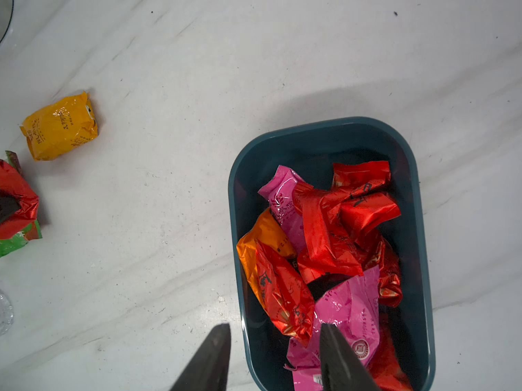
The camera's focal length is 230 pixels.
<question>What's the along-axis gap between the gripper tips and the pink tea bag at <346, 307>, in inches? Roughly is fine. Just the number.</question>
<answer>3</answer>
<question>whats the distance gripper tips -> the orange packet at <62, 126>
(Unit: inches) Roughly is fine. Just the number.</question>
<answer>15</answer>
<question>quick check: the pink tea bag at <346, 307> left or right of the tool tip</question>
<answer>right</answer>
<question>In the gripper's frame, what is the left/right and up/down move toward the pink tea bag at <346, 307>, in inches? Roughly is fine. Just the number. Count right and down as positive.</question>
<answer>2, 3</answer>
